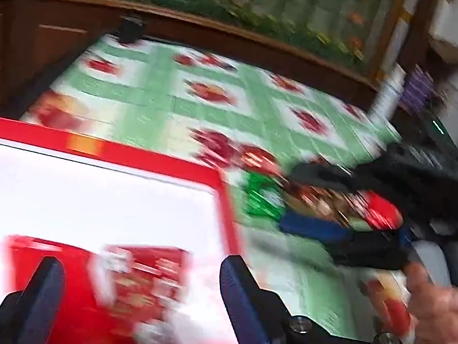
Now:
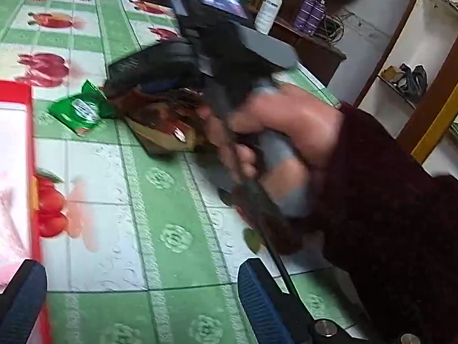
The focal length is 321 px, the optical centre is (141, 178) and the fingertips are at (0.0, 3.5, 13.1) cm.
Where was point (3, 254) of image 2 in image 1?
[221, 329]
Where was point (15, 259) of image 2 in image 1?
[232, 334]
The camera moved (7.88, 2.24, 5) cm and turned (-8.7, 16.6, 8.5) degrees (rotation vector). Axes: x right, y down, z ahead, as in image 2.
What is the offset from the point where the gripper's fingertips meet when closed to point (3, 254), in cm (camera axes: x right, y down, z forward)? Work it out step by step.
Match in image 1: (221, 329)
Lens distortion: too large to triangulate
Estimated depth ≈ 15.7 cm
Right of the camera ≈ -7.4 cm
Down from the camera ≈ 4.0 cm
From the fingertips = (right, down, depth) − fingertips = (-7.4, 4.0, 15.7) − (0.0, 3.5, 13.1) = (-7.4, 0.5, 2.6) cm
Between the fingers? no
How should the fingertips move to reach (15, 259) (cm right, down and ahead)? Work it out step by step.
Match in image 1: (232, 334)
Lens distortion: too large to triangulate
Estimated depth ≈ 15.8 cm
Right of the camera ≈ -6.7 cm
Down from the camera ≈ 4.3 cm
From the fingertips = (right, down, depth) − fingertips = (-6.7, 4.3, 15.8) − (0.0, 3.5, 13.1) = (-6.7, 0.8, 2.7) cm
Between the fingers? no
